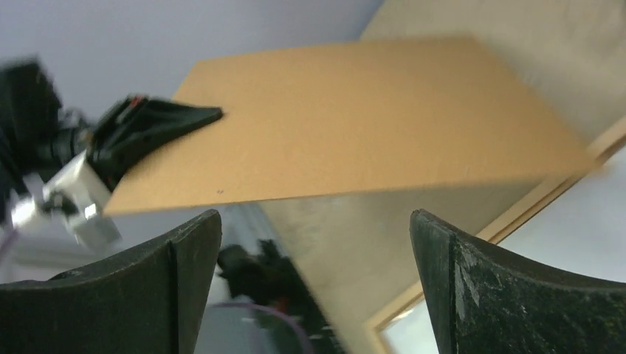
How far is point [246, 304] from me, looking through this camera (inches)? Reply in plain English.
Point [246, 304] appears at a camera distance of 23.7 inches.
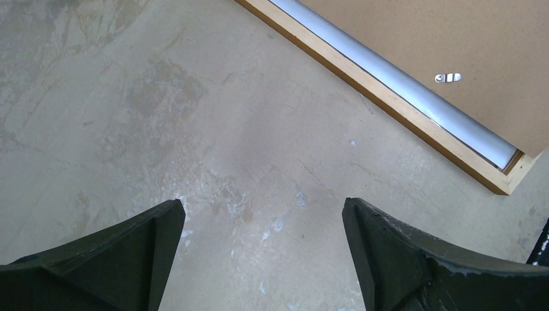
How far is point [78, 117] from me, looking through this camera (inches)? Reply in plain English.
Point [78, 117] appears at a camera distance of 12.9 inches.
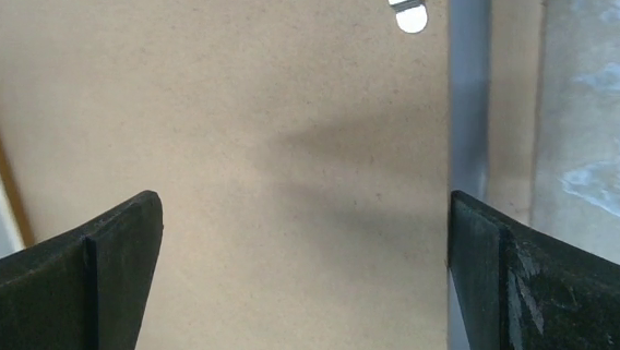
How far is point [221, 178] from me, looking through this camera (inches)? Reply in plain English.
Point [221, 178] appears at a camera distance of 8.7 inches.
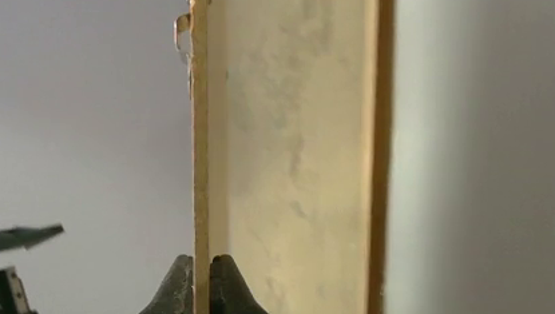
How far is point [237, 165] from me, looking through this camera (inches)? Reply in plain English.
Point [237, 165] appears at a camera distance of 33.4 inches.
